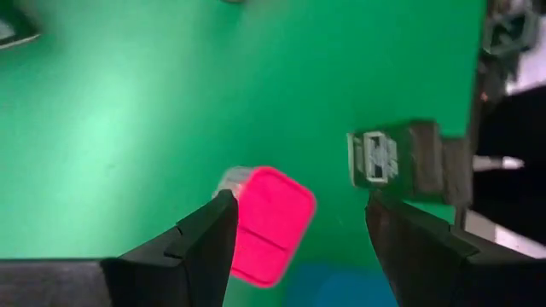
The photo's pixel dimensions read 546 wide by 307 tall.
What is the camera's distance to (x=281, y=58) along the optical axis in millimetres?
263

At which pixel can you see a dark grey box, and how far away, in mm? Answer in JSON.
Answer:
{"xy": [397, 158], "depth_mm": 223}

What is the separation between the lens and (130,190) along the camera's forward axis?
0.704ft

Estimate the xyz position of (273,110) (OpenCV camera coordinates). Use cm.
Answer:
(-0.2, -4.3, 25.8)

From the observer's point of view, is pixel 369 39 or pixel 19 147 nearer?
pixel 19 147

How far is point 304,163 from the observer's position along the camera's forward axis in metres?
0.268

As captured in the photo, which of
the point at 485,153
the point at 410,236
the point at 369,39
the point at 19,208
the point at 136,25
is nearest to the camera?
the point at 410,236

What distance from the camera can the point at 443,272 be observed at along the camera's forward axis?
0.063 metres

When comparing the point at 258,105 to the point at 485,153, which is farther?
the point at 485,153

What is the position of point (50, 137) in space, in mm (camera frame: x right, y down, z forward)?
(-163, -13, 197)

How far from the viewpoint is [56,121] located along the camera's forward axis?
19.9 centimetres

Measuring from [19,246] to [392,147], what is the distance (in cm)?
28.6

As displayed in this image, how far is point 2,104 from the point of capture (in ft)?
0.618

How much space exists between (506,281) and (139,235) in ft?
0.745

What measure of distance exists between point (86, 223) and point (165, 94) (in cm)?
11.5

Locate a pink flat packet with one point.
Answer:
(269, 223)

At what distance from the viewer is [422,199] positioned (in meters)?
0.219

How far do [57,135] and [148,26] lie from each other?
10.9 centimetres

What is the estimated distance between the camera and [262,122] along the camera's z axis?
254 millimetres
